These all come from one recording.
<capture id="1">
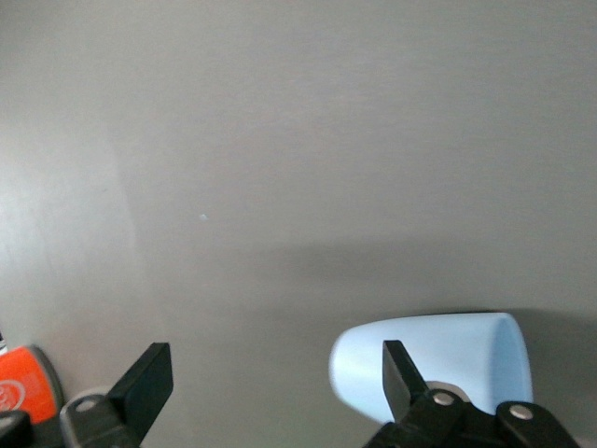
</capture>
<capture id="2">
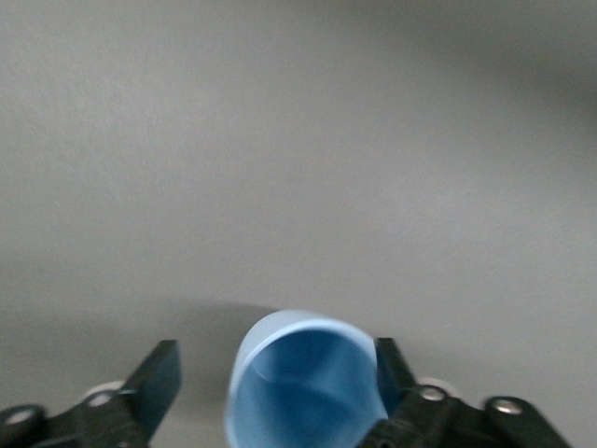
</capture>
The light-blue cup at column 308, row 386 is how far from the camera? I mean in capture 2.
I'd estimate 247 mm.
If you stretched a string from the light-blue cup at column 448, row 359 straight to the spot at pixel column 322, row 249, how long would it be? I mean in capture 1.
Around 132 mm, point to point.
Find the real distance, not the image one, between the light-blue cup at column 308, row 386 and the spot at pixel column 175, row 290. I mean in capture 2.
About 114 mm apart.
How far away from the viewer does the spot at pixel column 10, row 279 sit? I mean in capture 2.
240 mm or so.
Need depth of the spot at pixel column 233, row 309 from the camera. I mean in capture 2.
Maybe 263 mm.
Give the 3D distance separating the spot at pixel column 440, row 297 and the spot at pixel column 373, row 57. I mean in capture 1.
Best guess: 168 mm.
